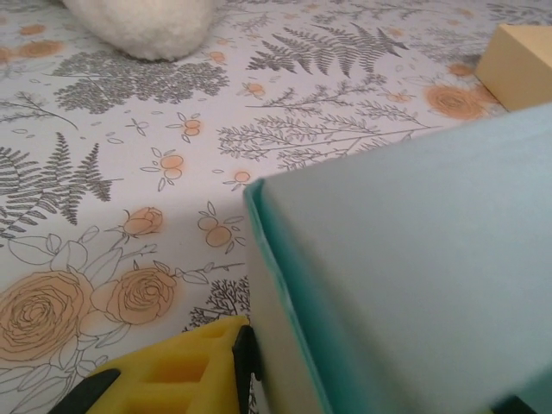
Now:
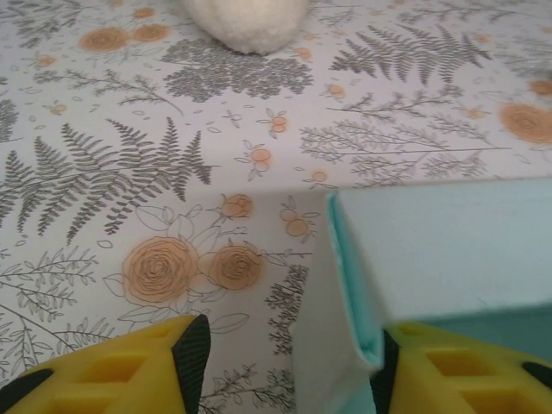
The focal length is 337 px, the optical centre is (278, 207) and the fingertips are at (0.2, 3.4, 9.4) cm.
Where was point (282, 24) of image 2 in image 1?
[185, 22]
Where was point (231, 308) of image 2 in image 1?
[137, 348]
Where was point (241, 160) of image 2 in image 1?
[149, 170]
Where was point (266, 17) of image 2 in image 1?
[165, 14]
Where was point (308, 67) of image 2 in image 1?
[223, 69]
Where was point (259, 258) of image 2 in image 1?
[173, 279]
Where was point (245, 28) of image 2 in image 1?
[142, 27]
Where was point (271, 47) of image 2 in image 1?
[178, 50]
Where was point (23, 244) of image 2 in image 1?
out of view
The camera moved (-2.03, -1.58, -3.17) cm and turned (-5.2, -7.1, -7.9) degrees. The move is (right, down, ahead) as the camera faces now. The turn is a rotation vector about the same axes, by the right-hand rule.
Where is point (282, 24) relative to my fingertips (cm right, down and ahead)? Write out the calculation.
In image 1: (185, 22)
Lens distortion: small
With the camera's turn undone = (185, 22) rotated by (5.2, 7.1, 7.9) degrees = (254, -24)
Disparity in y = -24 - 24 = -48 px
Pixels from centre = -24 - 207 = -231 px
Depth = (focal length * move down - pixels from centre * move ahead) / disparity = (337 * (-1.58) - (-231) * (-3.17)) / (-48) = (-532.46 - 732.27) / (-48) = -1264.73 / (-48) = 26.3 cm
Right of the camera ~ 0.3 cm
Down from the camera ~ -14.5 cm
Offset = (right, down, depth) - fingertips = (0.3, -14.5, 26.3) - (0.2, 3.4, 9.4) = (0.1, -17.9, 16.9) cm
Would closing now pinch that exact spot? no
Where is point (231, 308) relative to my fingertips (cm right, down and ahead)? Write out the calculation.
In image 1: (137, 348)
Lens distortion: small
With the camera's turn undone = (137, 348) rotated by (5.2, 7.1, 7.9) degrees = (173, 292)
Disparity in x = 173 - 231 = -58 px
Pixels from centre = 173 - 278 = -105 px
Depth = (focal length * move right - pixels from centre * move ahead) / disparity = (337 * (-2.03) - (-105) * (-3.17)) / (-58) = (-684.11 - 332.85) / (-58) = -1016.96 / (-58) = 17.5 cm
Right of the camera = (x - centre x) * depth / focal length = (231 - 278) * 17.5 / 337 = -2.4 cm
Down from the camera = (y - centre y) * depth / focal length = (308 - 207) * 17.5 / 337 = 5.2 cm
Offset = (right, down, depth) - fingertips = (-2.4, 5.2, 17.5) - (0.2, 3.4, 9.4) = (-2.6, 1.8, 8.1) cm
Would closing now pinch that exact spot? no
